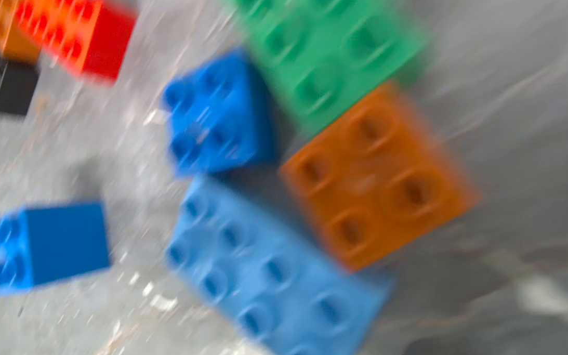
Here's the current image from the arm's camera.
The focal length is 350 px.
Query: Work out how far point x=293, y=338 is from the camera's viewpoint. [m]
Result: About 0.095m.
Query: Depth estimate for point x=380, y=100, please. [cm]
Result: About 8.6cm.
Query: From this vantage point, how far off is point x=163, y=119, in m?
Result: About 0.142m.
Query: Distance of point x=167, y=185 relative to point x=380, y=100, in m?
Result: About 0.093m.
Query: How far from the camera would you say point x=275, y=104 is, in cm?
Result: About 12.0cm.
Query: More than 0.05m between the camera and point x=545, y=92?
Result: Yep.
